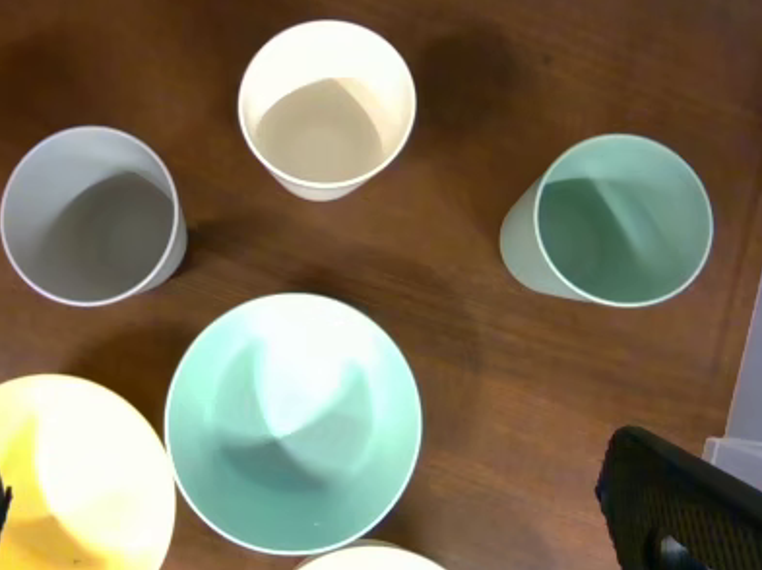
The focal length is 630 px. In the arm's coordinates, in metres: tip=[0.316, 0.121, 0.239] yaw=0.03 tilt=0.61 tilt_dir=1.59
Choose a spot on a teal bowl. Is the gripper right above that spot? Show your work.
Teal bowl: pixel (295, 411)
Spot straight below the gripper: (303, 376)
Gap right in the picture ≈ -0.005 m
Gap up in the picture ≈ -0.019 m
Picture right, in the arm's axes = (cos(yaw), sin(yaw)) = (cos(0.03), sin(0.03)) = (1.000, 0.030)
Picture up, in the arm's axes = (-sin(yaw), cos(yaw)) = (-0.030, 1.000)
Move = gap right × picture right + gap up × picture up = -0.005 × (1.000, 0.030) + (-0.019) × (-0.030, 1.000) = (-0.004, -0.019) m
Goal = tip + move = (0.316, 0.121) + (-0.004, -0.019) = (0.312, 0.102) m
Length of the move = √((-0.004)² + (-0.019)²) = 0.019 m
Lined up (within 0.02 m)? 0.019 < 0.02, so yes
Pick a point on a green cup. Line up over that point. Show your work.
Green cup: pixel (605, 231)
Spot straight below the gripper: (303, 376)
Gap right in the picture ≈ 0.164 m
Gap up in the picture ≈ 0.079 m
Picture right, in the arm's axes = (cos(yaw), sin(yaw)) = (cos(0.03), sin(0.03)) = (1.000, 0.030)
Picture up, in the arm's axes = (-sin(yaw), cos(yaw)) = (-0.030, 1.000)
Move = gap right × picture right + gap up × picture up = 0.164 × (1.000, 0.030) + 0.079 × (-0.030, 1.000) = (0.162, 0.084) m
Goal = tip + move = (0.316, 0.121) + (0.162, 0.084) = (0.478, 0.205) m
Length of the move = √(0.162² + 0.084²) = 0.182 m
Lined up already (within 0.02 m)? 0.182 ≥ 0.02, so no
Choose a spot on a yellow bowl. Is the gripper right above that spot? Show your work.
Yellow bowl: pixel (76, 443)
Spot straight below the gripper: (303, 376)
Gap right in the picture ≈ -0.121 m
Gap up in the picture ≈ -0.036 m
Picture right, in the arm's axes = (cos(yaw), sin(yaw)) = (cos(0.03), sin(0.03)) = (1.000, 0.030)
Picture up, in the arm's axes = (-sin(yaw), cos(yaw)) = (-0.030, 1.000)
Move = gap right × picture right + gap up × picture up = -0.121 × (1.000, 0.030) + (-0.036) × (-0.030, 1.000) = (-0.120, -0.040) m
Goal = tip + move = (0.316, 0.121) + (-0.120, -0.040) = (0.196, 0.081) m
Length of the move = √((-0.120)² + (-0.040)²) = 0.126 m
Lined up (within 0.02 m)? 0.126 ≥ 0.02, so no
